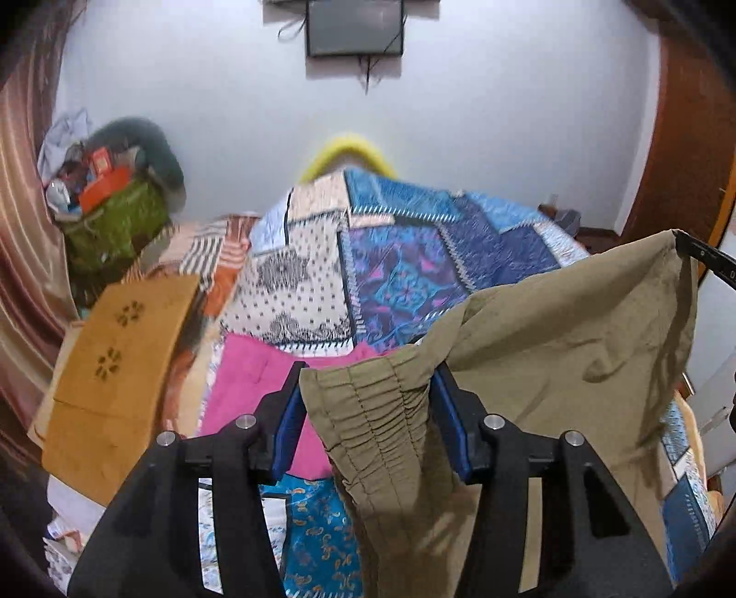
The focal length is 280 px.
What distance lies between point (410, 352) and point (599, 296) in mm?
140

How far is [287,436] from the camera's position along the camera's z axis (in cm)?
7.4

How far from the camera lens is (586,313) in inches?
5.45

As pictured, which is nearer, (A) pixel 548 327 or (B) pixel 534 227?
(A) pixel 548 327

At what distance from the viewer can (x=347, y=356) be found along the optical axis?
1.266ft

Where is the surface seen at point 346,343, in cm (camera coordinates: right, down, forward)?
(-3.5, 7.1, 42.1)

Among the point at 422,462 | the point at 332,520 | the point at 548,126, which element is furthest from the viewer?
the point at 548,126

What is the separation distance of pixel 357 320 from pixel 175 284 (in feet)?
1.397

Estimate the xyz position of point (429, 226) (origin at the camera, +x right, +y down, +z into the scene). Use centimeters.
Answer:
(11.8, -13.9, 54.1)

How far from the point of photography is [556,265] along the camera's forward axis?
44.3 cm

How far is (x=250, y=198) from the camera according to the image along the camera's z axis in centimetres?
127.5

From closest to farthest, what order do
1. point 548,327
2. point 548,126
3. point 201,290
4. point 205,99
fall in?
point 548,327 → point 201,290 → point 205,99 → point 548,126

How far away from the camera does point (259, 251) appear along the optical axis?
0.511 m

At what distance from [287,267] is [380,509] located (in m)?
0.428

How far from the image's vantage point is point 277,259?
48.4cm

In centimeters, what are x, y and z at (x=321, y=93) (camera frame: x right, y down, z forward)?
(-21.0, -88.4, 98.5)

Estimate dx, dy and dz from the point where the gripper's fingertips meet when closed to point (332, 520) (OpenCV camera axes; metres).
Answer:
(-0.038, 0.196, 0.091)

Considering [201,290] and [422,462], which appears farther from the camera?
[201,290]

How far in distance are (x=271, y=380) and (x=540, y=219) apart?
0.601 meters

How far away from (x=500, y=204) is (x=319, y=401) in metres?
0.636

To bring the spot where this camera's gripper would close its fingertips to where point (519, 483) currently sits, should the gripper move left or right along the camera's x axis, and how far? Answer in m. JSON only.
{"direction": "right", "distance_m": 0.035}

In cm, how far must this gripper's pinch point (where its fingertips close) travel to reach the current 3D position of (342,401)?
3.7

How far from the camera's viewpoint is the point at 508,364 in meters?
0.134

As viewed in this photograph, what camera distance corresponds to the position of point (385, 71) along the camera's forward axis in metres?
0.939

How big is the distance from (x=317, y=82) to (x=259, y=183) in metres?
0.564

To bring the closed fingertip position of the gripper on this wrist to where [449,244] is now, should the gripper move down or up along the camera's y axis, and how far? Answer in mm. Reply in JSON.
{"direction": "up", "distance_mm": 135}

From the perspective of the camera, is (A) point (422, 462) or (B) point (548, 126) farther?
(B) point (548, 126)
